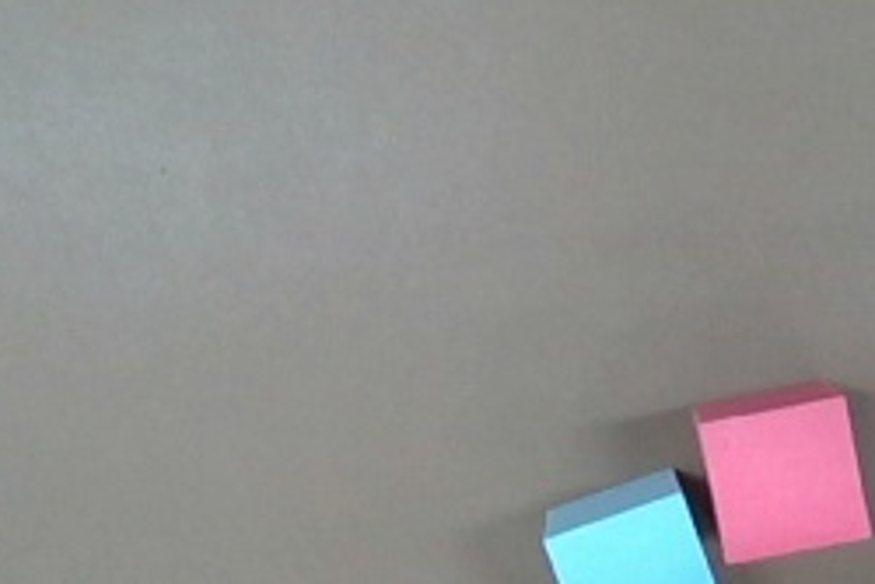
**Question:** Verify: width of the pink block at pixel 775,445 > 2.5 cm? (yes/no)
**Answer:** Yes.

**Question:** what's the real distance the pink block at pixel 775,445 to the light blue block at pixel 628,557
Tell me briefly.
**Answer:** Roughly 7.5 cm in a straight line.

**Question:** Let me know the depth of the light blue block at pixel 628,557. Tell me briefly.
**Answer:** It's 55.2 cm away.

